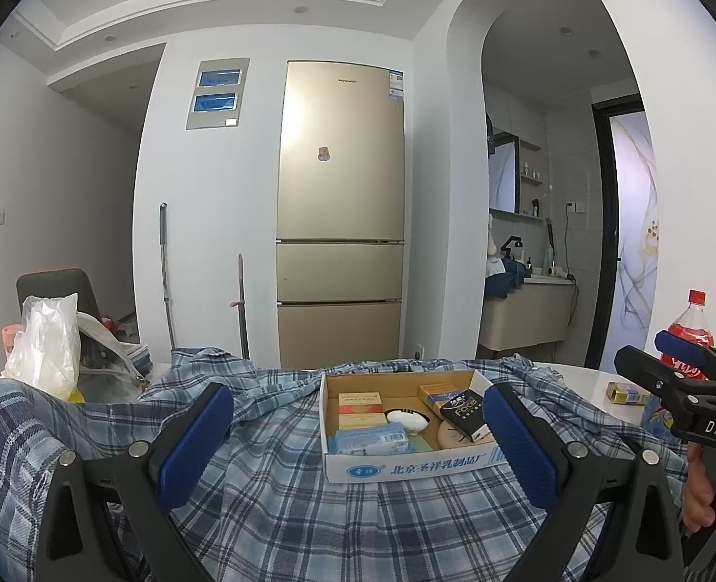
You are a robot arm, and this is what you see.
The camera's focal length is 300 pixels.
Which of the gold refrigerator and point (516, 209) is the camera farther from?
Point (516, 209), I'd say.
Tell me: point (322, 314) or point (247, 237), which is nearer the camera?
Point (322, 314), I think.
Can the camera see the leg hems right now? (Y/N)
N.
